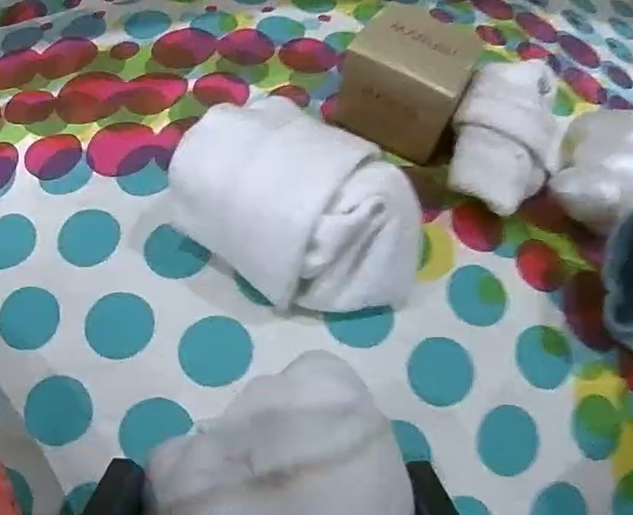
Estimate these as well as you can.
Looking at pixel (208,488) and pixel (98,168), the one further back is pixel (98,168).
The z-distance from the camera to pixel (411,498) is 4.0 in.
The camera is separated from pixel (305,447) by 4.0 in.
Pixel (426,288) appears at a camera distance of 7.6 in.
